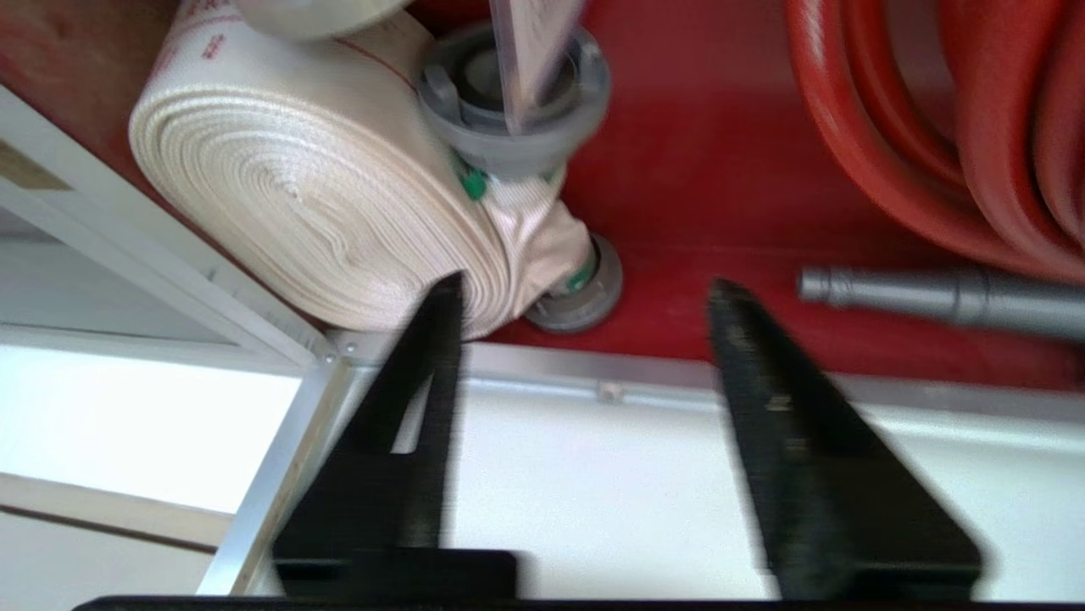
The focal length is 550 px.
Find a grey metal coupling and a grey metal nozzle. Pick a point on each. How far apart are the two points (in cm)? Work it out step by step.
Grey metal coupling: pixel (497, 149), depth: about 29.3 cm
Grey metal nozzle: pixel (932, 294), depth: about 40.5 cm
Gap across the image: about 32.0 cm
Depth gap = 40.5 - 29.3 = 11.2 cm
Total distance = sqrt(gap across the image^2 + depth gap^2) = sqrt(32.0^2 + 11.2^2) = 33.9 cm
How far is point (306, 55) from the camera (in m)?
0.274
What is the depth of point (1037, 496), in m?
0.369
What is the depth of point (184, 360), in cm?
58.8
